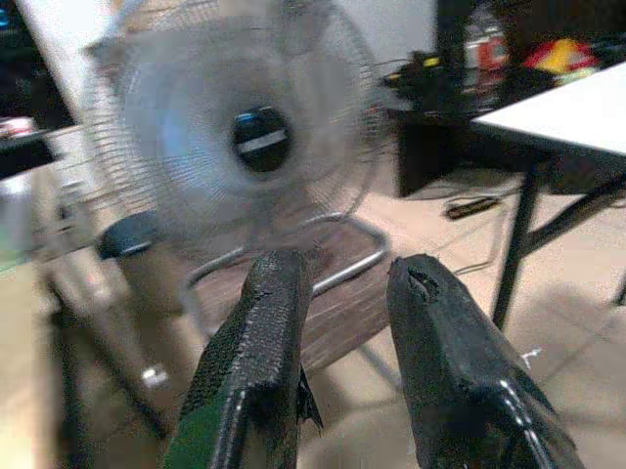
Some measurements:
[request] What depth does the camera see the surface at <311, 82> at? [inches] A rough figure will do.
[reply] 23 in
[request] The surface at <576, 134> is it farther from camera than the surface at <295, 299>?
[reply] yes
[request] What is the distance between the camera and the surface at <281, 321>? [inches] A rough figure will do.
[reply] 3 in
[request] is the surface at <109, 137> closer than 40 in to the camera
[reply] yes
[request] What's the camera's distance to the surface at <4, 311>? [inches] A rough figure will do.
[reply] 13 in
